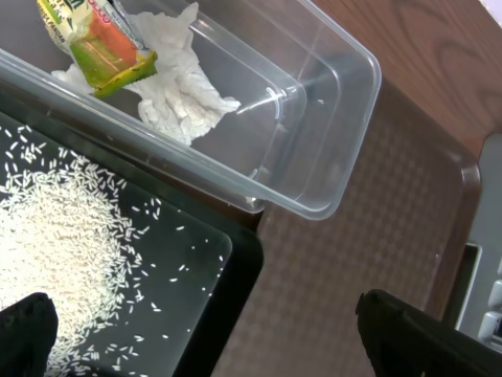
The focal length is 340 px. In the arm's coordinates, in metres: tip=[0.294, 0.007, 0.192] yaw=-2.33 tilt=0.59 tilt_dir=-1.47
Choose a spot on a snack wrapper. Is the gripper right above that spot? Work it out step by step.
Snack wrapper: at (93, 32)
Spot straight below the gripper: (104, 226)
Error right in the picture ≈ -0.015 m
Error up in the picture ≈ 0.133 m
Picture right, in the arm's axes = (cos(yaw), sin(yaw)) = (cos(-2.33), sin(-2.33)) = (-0.688, -0.725)
Picture up, in the arm's axes = (-sin(yaw), cos(yaw)) = (0.725, -0.688)
Move = error right × picture right + error up × picture up = -0.015 × (-0.688, -0.725) + 0.133 × (0.725, -0.688) = (0.107, -0.081) m
New position = tip + move = (0.294, 0.007) + (0.107, -0.081) = (0.401, -0.074) m
Distance to move = √(0.107² + (-0.081)²) = 0.134 m
Lined up (within 0.02 m)? 0.134 ≥ 0.02, so no
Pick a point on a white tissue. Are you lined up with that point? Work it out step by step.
White tissue: at (184, 108)
Spot straight below the gripper: (104, 226)
Error right in the picture ≈ 0.056 m
Error up in the picture ≈ 0.094 m
Picture right, in the arm's axes = (cos(yaw), sin(yaw)) = (cos(-2.33), sin(-2.33)) = (-0.688, -0.725)
Picture up, in the arm's axes = (-sin(yaw), cos(yaw)) = (0.725, -0.688)
Move = error right × picture right + error up × picture up = 0.056 × (-0.688, -0.725) + 0.094 × (0.725, -0.688) = (0.030, -0.105) m
New position = tip + move = (0.294, 0.007) + (0.030, -0.105) = (0.324, -0.098) m
Distance to move = √(0.030² + (-0.105)²) = 0.109 m
Lined up (within 0.02 m)? 0.109 ≥ 0.02, so no
